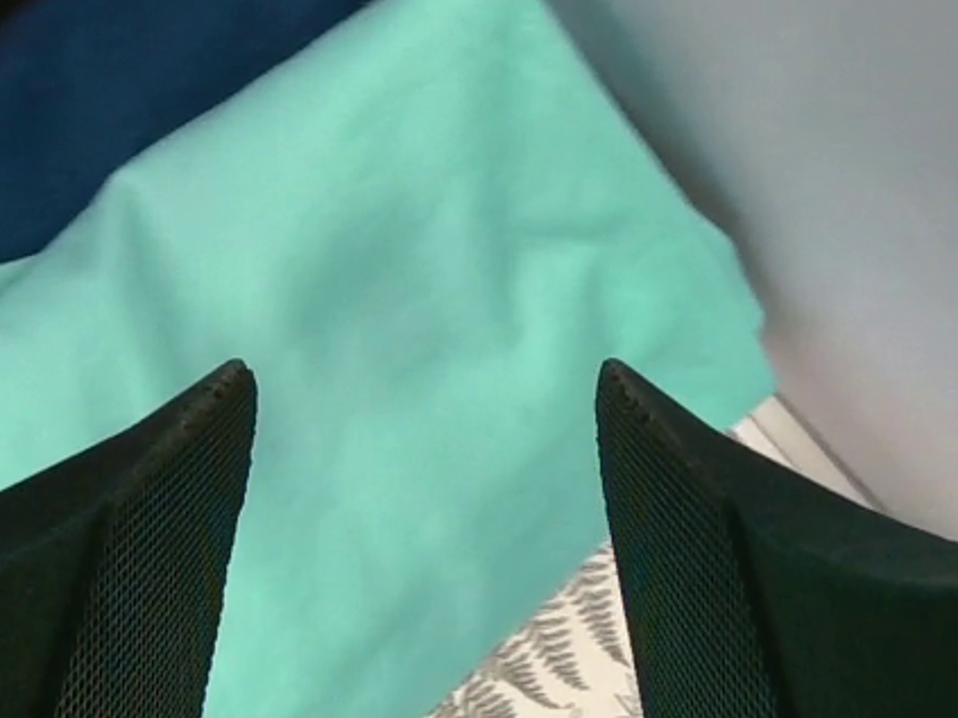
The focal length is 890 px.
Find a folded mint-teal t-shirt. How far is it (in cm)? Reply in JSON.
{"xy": [386, 279], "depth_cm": 24.2}
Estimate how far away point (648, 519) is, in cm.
11.1
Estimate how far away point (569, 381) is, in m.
0.258
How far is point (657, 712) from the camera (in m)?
0.107
